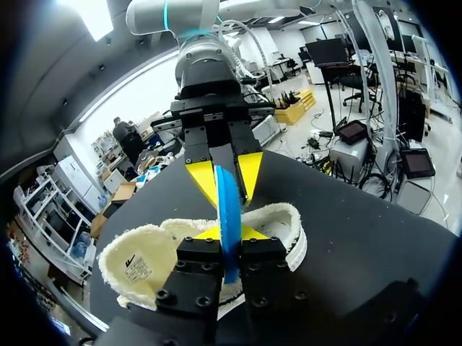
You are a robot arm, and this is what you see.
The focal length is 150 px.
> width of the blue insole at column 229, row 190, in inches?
Roughly 0.5 inches.
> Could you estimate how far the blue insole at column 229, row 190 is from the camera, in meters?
Roughly 0.084 meters.
